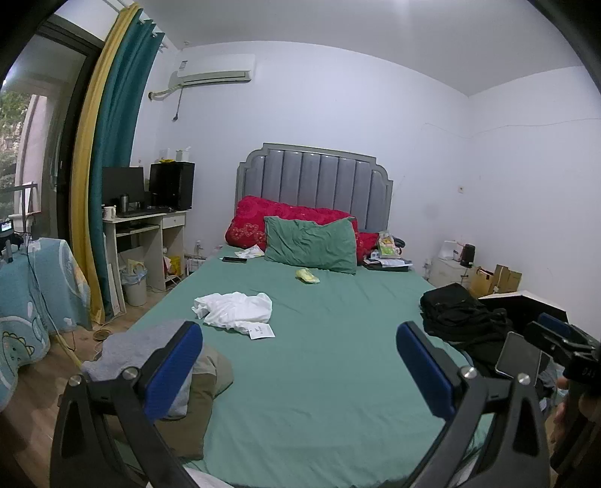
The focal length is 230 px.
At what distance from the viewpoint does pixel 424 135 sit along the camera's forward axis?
1936 millimetres

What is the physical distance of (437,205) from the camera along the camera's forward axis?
214.2cm

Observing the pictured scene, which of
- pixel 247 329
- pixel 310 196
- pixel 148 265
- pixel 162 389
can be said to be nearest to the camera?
pixel 162 389

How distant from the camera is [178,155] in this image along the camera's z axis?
1669mm

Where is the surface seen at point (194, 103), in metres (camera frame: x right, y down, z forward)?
(-1.028, -1.503, 1.750)

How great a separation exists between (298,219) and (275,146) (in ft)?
2.66

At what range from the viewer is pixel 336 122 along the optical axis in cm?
189.2

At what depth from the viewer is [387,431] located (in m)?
0.37

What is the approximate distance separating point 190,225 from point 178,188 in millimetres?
462

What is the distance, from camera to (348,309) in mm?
952

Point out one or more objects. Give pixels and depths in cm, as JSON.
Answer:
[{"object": "crumpled white garment", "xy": [236, 309], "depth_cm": 75.4}, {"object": "bed", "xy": [319, 375], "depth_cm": 56.0}, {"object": "paper slip", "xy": [261, 332], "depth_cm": 70.6}, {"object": "grey headboard", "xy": [315, 184], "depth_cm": 201.5}, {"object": "green pillow", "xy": [311, 244], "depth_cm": 147.8}]

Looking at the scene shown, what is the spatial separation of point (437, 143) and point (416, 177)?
20.64 inches

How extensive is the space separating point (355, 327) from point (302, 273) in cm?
50.2

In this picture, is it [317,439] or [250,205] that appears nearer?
[317,439]

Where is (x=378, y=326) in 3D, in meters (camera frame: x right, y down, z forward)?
(0.312, 0.276, 0.830)

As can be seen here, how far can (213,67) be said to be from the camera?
1.55 meters

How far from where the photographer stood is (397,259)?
1.63 metres

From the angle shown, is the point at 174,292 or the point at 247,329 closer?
the point at 247,329
